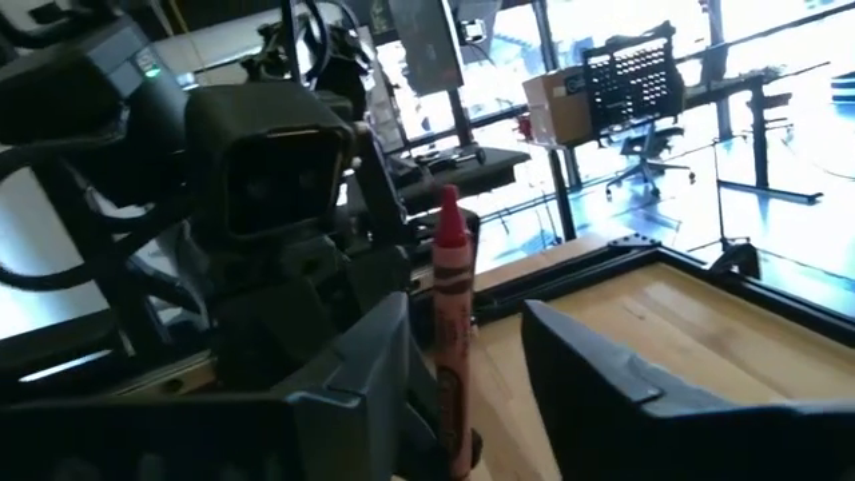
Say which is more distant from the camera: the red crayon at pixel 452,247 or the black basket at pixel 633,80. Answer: the black basket
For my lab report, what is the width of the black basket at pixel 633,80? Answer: 45.5 centimeters
